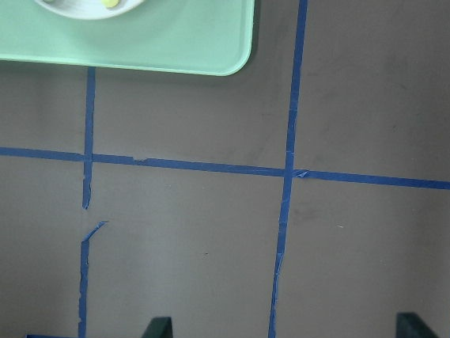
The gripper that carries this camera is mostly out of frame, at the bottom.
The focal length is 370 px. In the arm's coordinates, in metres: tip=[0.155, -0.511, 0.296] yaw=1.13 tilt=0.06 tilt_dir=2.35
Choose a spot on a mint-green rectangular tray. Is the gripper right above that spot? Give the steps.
Mint-green rectangular tray: at (176, 36)
Spot straight below the gripper: (262, 226)
Gap right in the picture ≈ -0.094 m
Gap up in the picture ≈ 0.227 m
Picture right, in the arm's axes = (cos(yaw), sin(yaw)) = (cos(1.13), sin(1.13)) = (0.427, 0.904)
Picture up, in the arm's axes = (-sin(yaw), cos(yaw)) = (-0.904, 0.427)
Move = gap right * picture right + gap up * picture up = -0.094 * (0.427, 0.904) + 0.227 * (-0.904, 0.427) = (-0.245, 0.012) m
Goal = tip + move = (0.155, -0.511) + (-0.245, 0.012) = (-0.090, -0.499) m
Distance to move = sqrt((-0.245)^2 + 0.012^2) = 0.245 m
Lined up (within 0.02 m)? 0.245 >= 0.02, so no
